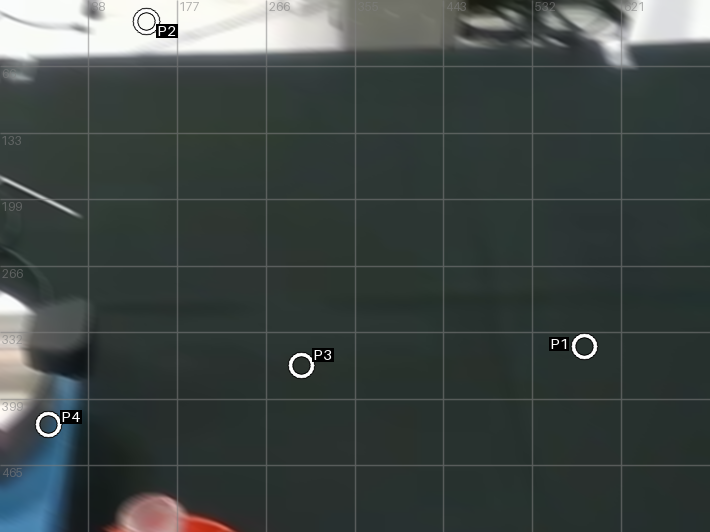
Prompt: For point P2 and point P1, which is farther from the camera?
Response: point P2

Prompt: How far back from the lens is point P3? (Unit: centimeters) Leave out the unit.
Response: 75.2

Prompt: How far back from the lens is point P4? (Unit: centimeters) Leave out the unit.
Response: 61.6

